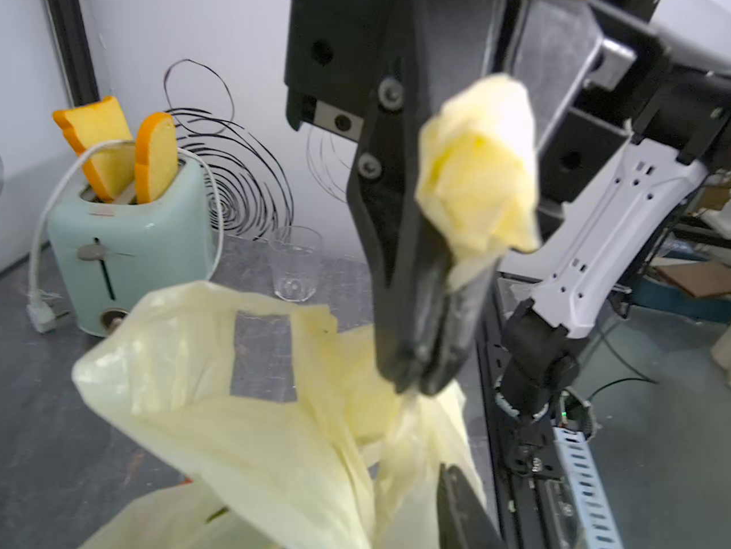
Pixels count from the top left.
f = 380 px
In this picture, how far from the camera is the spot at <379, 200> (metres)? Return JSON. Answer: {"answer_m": 0.107}
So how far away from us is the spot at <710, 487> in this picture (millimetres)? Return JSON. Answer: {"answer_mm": 456}
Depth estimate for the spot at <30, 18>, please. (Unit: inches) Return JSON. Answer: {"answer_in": 23.7}
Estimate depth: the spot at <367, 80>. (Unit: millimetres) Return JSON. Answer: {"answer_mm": 110}
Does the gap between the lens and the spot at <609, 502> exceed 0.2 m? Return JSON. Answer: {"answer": true}
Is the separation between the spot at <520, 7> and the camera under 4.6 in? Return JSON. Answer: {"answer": true}
